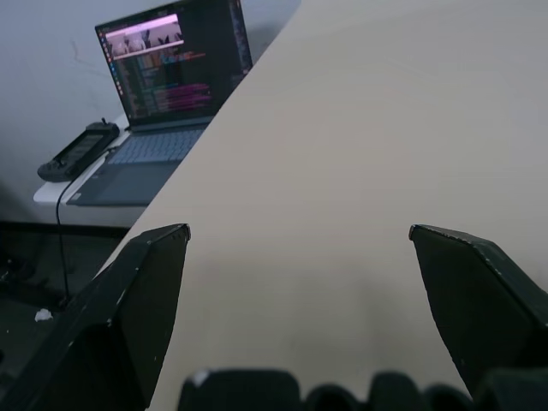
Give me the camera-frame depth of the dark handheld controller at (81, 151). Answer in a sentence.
The distance between the lens and the dark handheld controller at (81, 151) is 0.81 metres.
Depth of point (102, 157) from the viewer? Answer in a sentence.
From the lens, point (102, 157) is about 0.82 metres away.
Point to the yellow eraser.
I don't see a yellow eraser.
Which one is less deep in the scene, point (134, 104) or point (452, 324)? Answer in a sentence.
Comparing how far point (134, 104) and point (452, 324) are from the camera, the nearer is point (452, 324).
